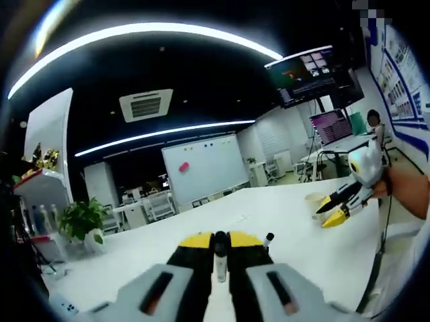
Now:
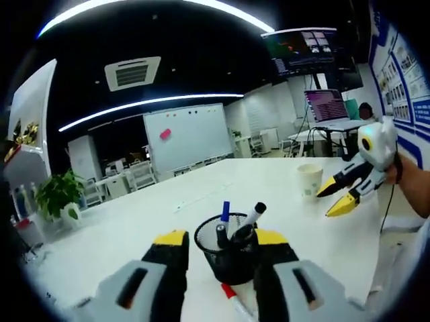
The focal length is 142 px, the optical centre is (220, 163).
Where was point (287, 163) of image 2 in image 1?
[297, 191]
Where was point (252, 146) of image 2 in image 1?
[268, 171]
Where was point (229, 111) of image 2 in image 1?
[242, 137]
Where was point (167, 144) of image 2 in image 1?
[186, 176]
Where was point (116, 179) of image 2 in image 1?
[134, 207]
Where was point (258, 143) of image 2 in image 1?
[273, 168]
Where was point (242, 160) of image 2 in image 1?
[257, 189]
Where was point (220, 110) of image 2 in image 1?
[234, 141]
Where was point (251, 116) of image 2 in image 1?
[264, 140]
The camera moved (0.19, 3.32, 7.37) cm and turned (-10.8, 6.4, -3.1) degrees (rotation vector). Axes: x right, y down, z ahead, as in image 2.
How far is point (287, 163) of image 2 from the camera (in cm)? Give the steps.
Match in image 1: (297, 191)
Lens distortion: too large to triangulate
Depth by eye ≈ 73.7 cm
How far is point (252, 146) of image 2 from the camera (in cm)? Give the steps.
Match in image 1: (268, 171)
Lens distortion: small
Without the rotation = (268, 171) rotated by (10.8, -6.4, 3.1) degrees = (251, 146)
Parallax in x = 251 − 252 = -1 px, too small to triangulate
Depth by eye ≈ 460.3 cm
